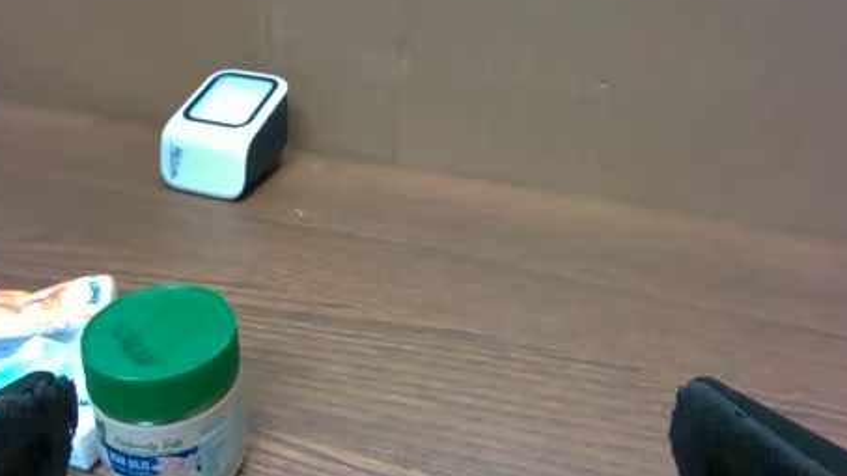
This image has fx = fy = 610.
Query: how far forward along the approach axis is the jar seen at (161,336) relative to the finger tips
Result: 13.7 cm
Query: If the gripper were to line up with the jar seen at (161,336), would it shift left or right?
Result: left
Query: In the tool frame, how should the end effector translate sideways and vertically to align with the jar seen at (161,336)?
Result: 9.8 cm left, 9.7 cm down
